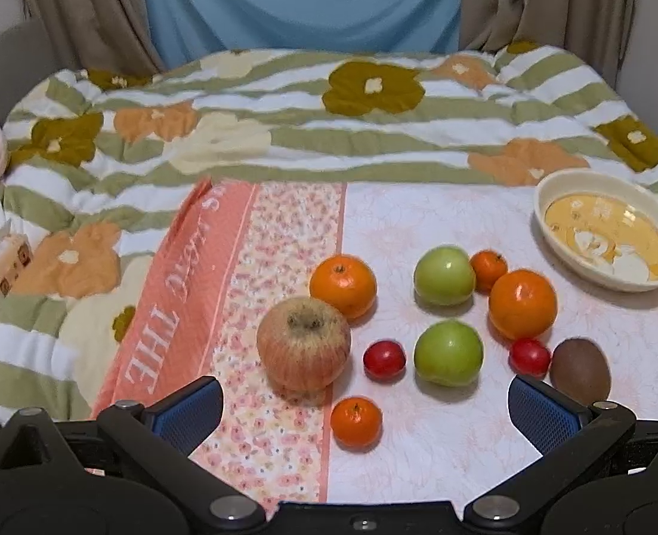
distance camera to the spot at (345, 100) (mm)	1056
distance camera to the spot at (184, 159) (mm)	953
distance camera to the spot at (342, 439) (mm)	300
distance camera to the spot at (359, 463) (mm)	299
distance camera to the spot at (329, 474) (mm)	295
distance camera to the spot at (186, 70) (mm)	1352
